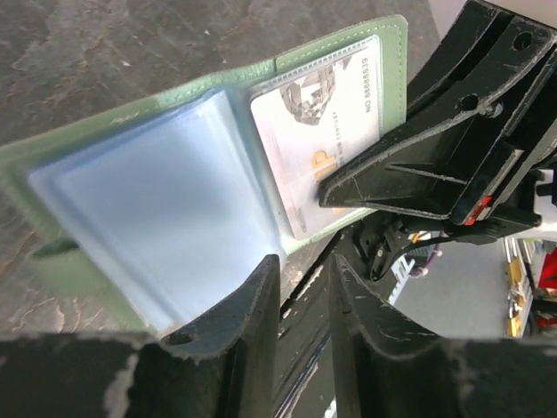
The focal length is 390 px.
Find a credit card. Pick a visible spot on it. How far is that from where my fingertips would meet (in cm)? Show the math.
Where the fingertips would meet: at (303, 263), depth ≈ 14.9 cm
Credit card: at (317, 106), depth ≈ 15.4 cm
Ahead = object depth − fingertip depth = 15.4 − 14.9 = 0.5 cm
Right of the fingertips ≈ 0.5 cm
Down from the fingertips ≈ -6.2 cm
Total distance = √(ahead² + right² + down²) = √(0.5² + 0.5² + (-6.2)²) = 6.2 cm
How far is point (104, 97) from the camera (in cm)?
23.8
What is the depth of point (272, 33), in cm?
33.8
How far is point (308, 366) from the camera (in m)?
0.362
